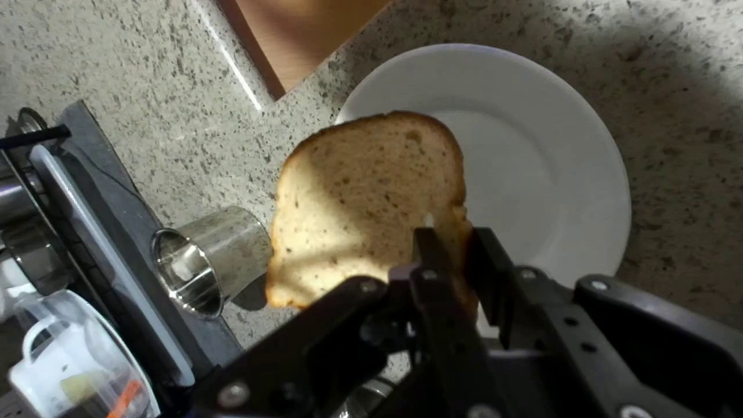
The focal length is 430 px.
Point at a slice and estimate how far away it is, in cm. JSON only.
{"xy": [360, 203], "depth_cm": 17.2}
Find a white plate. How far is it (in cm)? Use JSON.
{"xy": [545, 169], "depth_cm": 27.4}
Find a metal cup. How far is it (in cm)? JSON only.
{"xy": [215, 255], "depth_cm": 39.5}
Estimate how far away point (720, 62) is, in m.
0.221
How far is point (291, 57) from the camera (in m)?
0.354
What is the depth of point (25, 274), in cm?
52.4
